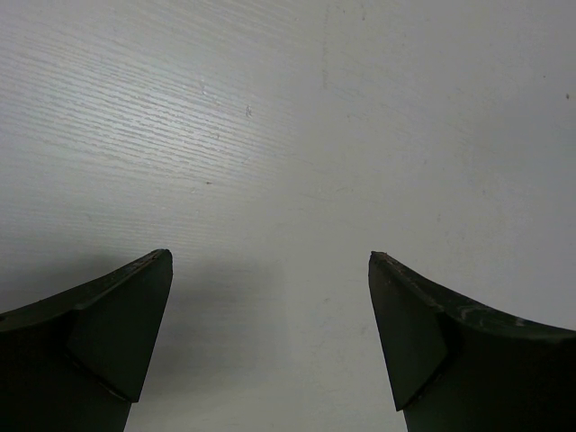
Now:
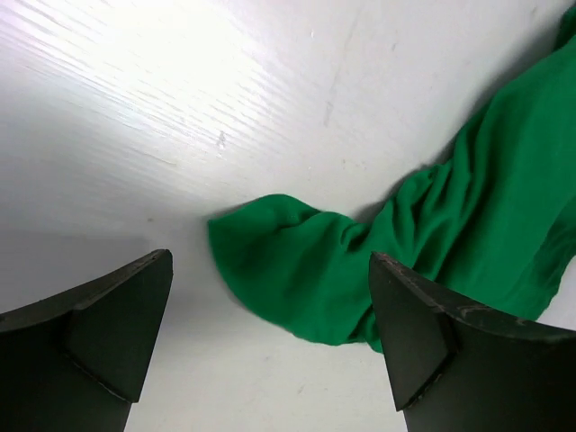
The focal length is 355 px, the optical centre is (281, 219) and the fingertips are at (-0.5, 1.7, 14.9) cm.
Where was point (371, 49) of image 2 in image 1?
[346, 23]
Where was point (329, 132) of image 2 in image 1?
[330, 93]
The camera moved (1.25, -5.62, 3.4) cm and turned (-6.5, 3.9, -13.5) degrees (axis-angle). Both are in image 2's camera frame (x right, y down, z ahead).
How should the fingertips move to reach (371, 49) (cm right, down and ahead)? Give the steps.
Same point in image 1: (346, 23)
Lens distortion: small
Corrected for the turn = (346, 23) rotated by (6.5, -3.9, 13.5) degrees = (376, -10)
Disparity in y = -10 - 49 = -59 px
Pixels from centre = -10 - 219 = -229 px
Depth = (focal length * move down - pixels from centre * move ahead) / disparity = (355 * (-5.62) - (-229) * 3.4) / (-59) = (-1995.1 - (-778.6)) / (-59) = -1216.5 / (-59) = 20.6 cm
Right of the camera = (x - centre x) * depth / focal length = (371 - 281) * 20.6 / 355 = 5.2 cm
Down from the camera = (y - centre y) * depth / focal length = (49 - 219) * 20.6 / 355 = -9.9 cm
From the fingertips = (right, down, depth) - fingertips = (5.2, -9.9, 20.6) - (-0.5, 1.7, 14.9) = (5.7, -11.6, 5.7) cm
Between the fingers? no
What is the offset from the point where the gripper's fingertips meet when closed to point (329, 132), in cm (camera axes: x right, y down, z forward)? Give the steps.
Same point in image 1: (330, 93)
Lens distortion: small
Corrected for the turn = (330, 93) rotated by (6.5, -3.9, 13.5) degrees = (341, 60)
Disparity in y = 60 - 132 = -72 px
Pixels from centre = 60 - 219 = -159 px
Depth = (focal length * move down - pixels from centre * move ahead) / disparity = (355 * (-5.62) - (-159) * 3.4) / (-72) = (-1995.1 - (-540.6)) / (-72) = -1454.5 / (-72) = 20.2 cm
Right of the camera = (x - centre x) * depth / focal length = (329 - 281) * 20.2 / 355 = 2.7 cm
Down from the camera = (y - centre y) * depth / focal length = (132 - 219) * 20.2 / 355 = -5.0 cm
From the fingertips = (right, down, depth) - fingertips = (2.7, -5.0, 20.2) - (-0.5, 1.7, 14.9) = (3.2, -6.7, 5.3) cm
Between the fingers? no
